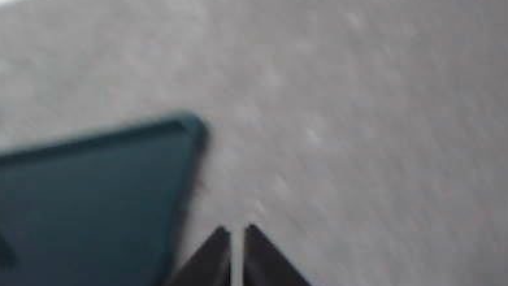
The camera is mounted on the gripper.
Checking alignment with the dark tray seen at (29,243): does the arm go left or right?
Answer: Left
